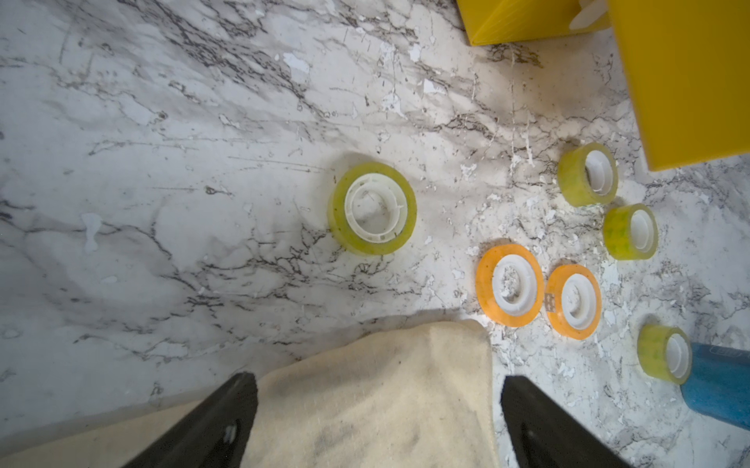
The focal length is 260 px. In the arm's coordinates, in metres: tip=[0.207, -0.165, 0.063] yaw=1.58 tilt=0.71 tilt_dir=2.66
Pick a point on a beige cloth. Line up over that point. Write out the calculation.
Beige cloth: pixel (384, 402)
Going straight down, the gripper lands at: (346, 355)
Offset right in the picture: about 0.023 m
Offset up in the picture: about -0.026 m
Picture right, in the arm's axes = (cos(yaw), sin(yaw)) = (cos(1.58), sin(1.58)) = (-0.009, 1.000)
Picture up, in the arm's axes = (-sin(yaw), cos(yaw)) = (-1.000, -0.009)
Move = offset right * picture right + offset up * picture up = 0.023 * (-0.009, 1.000) + (-0.026) * (-1.000, -0.009) = (0.026, 0.023) m
Goal = tip + move = (0.207, -0.165) + (0.026, 0.023) = (0.233, -0.142) m
Distance to move = sqrt(0.026^2 + 0.023^2) = 0.035 m
Already lined up (within 0.02 m)? 0.035 >= 0.02, so no
